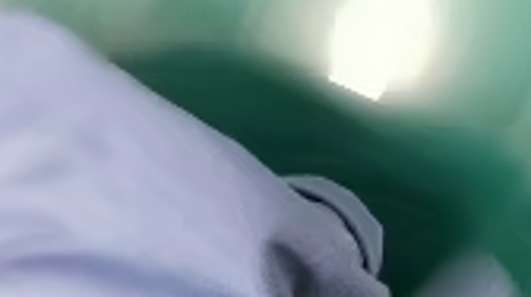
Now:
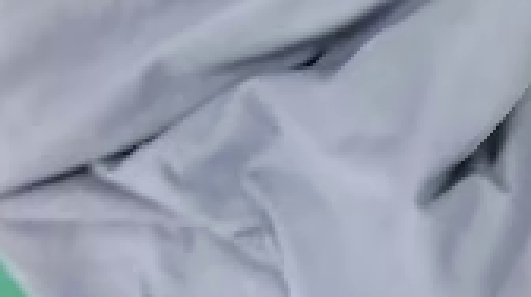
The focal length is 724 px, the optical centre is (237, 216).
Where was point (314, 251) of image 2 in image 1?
out of view
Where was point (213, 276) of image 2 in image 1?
out of view
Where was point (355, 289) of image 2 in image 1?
out of view
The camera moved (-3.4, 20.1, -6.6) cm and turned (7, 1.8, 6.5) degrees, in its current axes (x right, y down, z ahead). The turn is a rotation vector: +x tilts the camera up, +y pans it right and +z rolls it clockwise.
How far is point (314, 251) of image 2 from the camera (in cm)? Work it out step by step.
Match in image 1: out of view, so can't triangulate
Depth: about 39.0 cm
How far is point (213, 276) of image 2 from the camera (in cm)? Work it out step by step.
Match in image 1: out of view, so can't triangulate
Depth: about 41.6 cm
